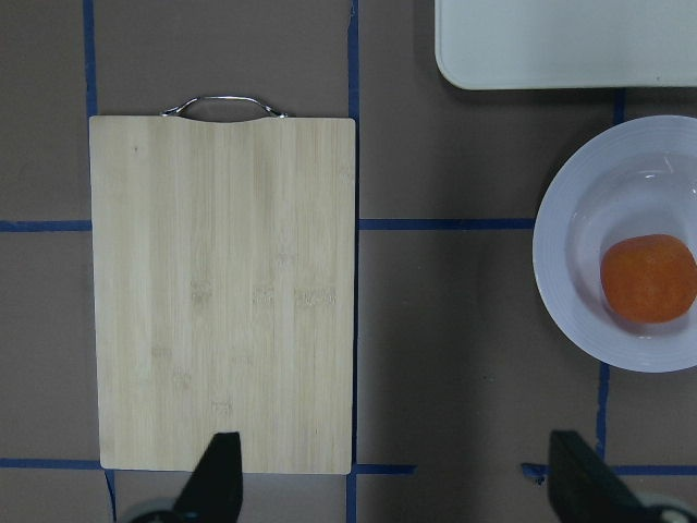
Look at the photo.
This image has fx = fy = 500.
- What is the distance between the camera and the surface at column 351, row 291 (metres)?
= 0.471
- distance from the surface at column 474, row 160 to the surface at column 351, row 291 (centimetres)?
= 16.6
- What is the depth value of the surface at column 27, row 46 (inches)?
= 18.3
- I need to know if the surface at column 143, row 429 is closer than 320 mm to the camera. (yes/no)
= no
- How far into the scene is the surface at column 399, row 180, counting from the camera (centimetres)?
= 46.9
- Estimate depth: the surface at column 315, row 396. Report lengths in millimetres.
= 482
